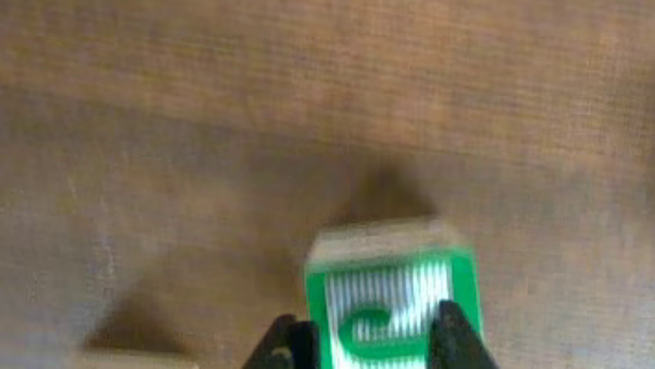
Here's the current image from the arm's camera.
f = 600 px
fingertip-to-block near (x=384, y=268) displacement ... 0.7 centimeters right, then 0.3 centimeters up, then 1.5 centimeters forward
